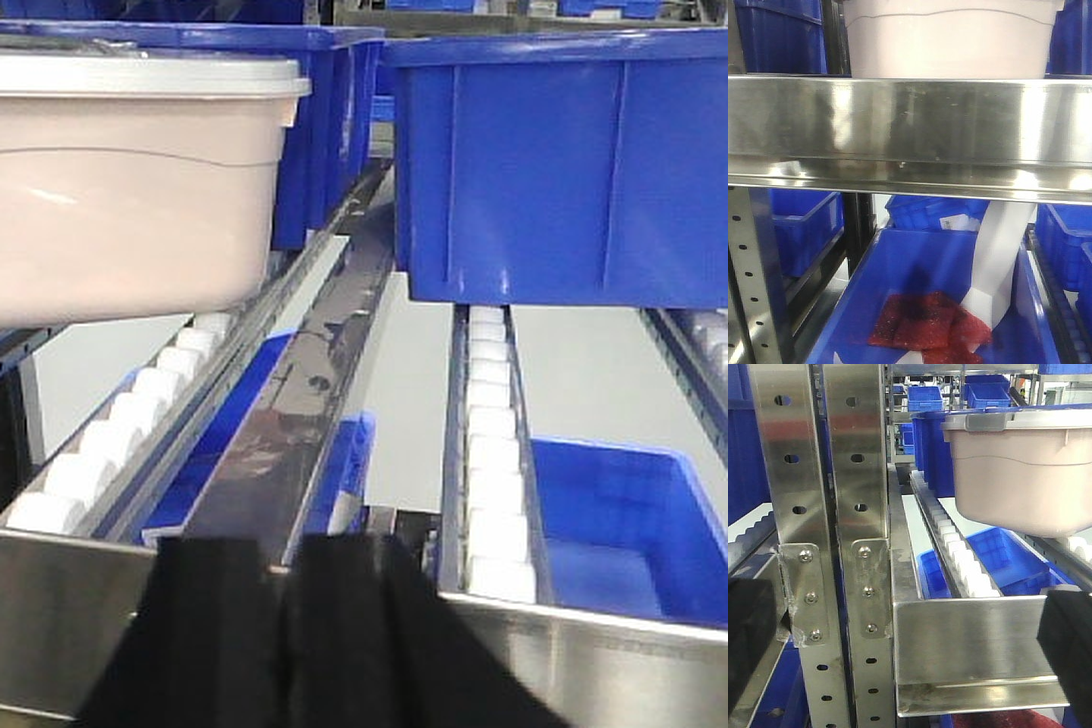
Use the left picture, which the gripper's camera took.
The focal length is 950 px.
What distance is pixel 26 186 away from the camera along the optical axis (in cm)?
47.1

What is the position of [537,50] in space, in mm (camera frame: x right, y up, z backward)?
(103, 189, -584)

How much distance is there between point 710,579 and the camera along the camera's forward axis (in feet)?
3.740

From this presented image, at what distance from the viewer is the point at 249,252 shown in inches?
22.46

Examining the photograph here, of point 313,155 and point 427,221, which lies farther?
point 313,155

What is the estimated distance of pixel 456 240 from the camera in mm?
642

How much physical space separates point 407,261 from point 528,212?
86mm

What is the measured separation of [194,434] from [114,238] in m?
0.124

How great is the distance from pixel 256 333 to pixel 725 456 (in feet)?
0.893

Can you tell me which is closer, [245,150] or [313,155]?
[245,150]

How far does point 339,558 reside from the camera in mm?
112

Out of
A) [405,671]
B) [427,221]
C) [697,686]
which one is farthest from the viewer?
[427,221]

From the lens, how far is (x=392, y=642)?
9.7 cm

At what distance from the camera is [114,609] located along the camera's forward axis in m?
0.293

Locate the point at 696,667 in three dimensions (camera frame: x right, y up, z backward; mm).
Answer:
(91, -84, -279)

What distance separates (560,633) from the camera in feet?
0.922

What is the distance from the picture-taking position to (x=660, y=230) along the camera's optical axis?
630 mm

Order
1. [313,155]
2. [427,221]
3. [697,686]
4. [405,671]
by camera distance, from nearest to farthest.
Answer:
1. [405,671]
2. [697,686]
3. [427,221]
4. [313,155]

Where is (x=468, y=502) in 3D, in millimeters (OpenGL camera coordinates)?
(42, -56, -395)

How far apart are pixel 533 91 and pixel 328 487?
339 mm

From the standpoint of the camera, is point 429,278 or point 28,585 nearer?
point 28,585

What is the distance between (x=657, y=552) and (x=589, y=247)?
817mm

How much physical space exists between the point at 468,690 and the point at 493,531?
0.285 meters
